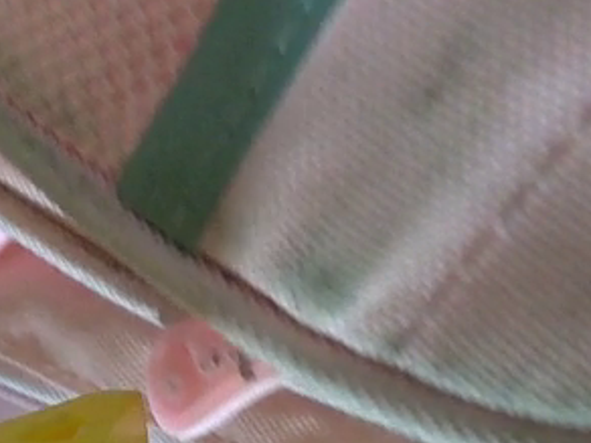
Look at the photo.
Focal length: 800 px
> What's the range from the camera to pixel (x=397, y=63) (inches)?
2.3in
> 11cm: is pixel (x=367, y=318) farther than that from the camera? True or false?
False
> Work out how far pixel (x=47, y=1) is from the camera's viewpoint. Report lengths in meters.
0.071m
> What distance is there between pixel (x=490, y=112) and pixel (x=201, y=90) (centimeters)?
2.4cm
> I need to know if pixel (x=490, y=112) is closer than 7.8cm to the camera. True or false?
True
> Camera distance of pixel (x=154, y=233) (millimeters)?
70mm
